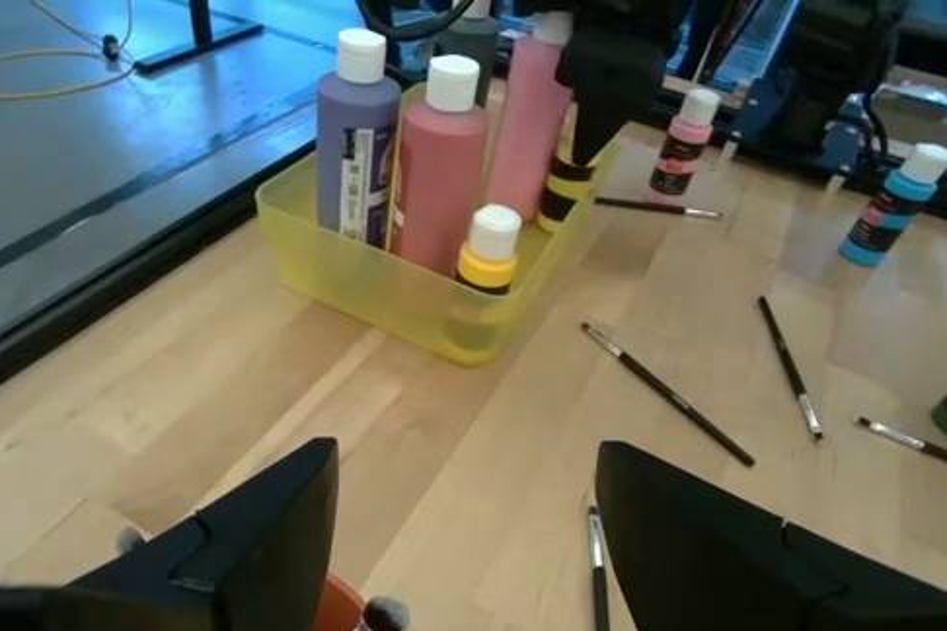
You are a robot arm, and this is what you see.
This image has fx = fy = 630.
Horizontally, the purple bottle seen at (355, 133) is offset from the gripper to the left.
